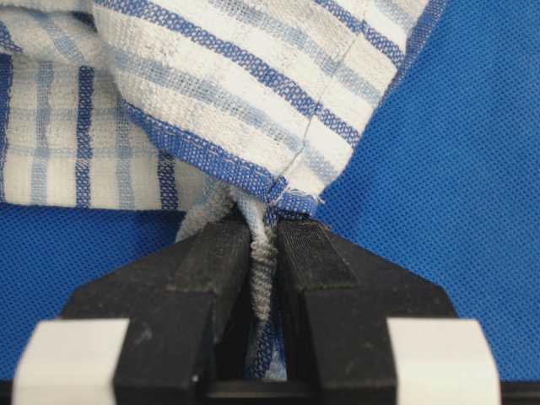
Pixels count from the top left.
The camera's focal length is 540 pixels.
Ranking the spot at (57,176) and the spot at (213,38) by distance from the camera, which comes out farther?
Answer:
The spot at (57,176) is further away.
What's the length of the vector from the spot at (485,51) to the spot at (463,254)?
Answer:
Looks like 58 mm.
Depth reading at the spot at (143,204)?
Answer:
It's roughly 164 mm from the lens.
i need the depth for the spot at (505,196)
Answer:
148 mm.
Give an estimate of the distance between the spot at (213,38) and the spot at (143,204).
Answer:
Roughly 55 mm in a straight line.
